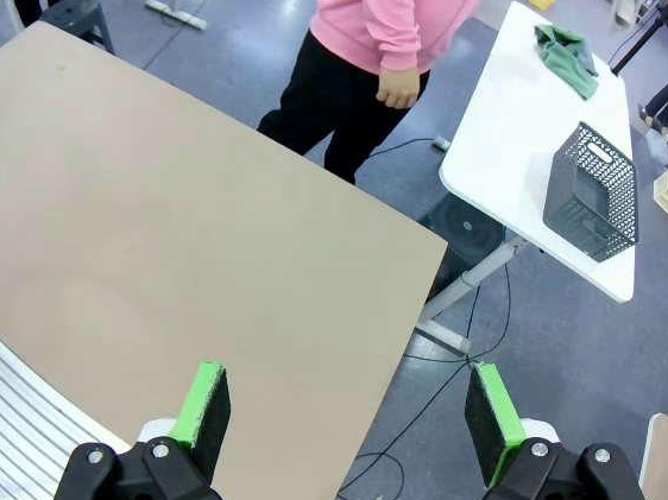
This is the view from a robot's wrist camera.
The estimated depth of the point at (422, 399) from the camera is 1.57 m.
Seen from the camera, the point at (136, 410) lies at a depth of 0.56 m.
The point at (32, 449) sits 0.59 m from the camera.
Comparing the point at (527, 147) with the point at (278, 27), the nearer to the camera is the point at (527, 147).
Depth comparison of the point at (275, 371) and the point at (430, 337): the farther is the point at (430, 337).
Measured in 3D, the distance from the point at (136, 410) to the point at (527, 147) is 1.05 m.
